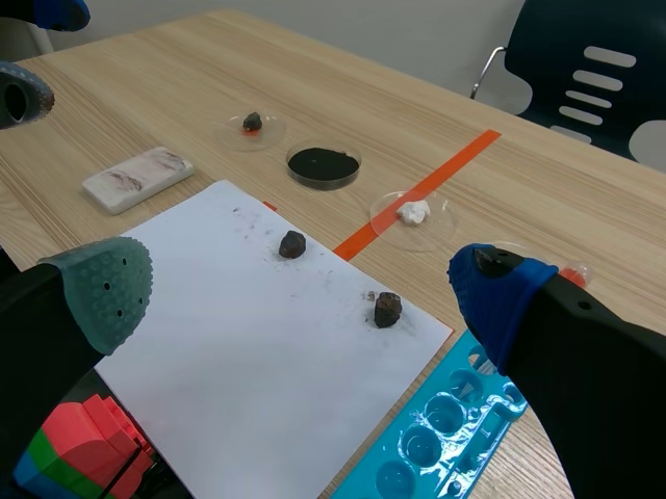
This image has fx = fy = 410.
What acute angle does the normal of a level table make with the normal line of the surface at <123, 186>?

roughly 3 degrees

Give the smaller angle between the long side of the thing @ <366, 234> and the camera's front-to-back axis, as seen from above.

roughly 41 degrees

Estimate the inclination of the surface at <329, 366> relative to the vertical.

roughly 90 degrees

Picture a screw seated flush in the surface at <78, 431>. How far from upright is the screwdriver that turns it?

roughly 44 degrees

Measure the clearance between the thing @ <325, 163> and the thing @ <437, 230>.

roughly 0.038 m

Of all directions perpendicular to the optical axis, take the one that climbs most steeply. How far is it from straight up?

roughly 47 degrees

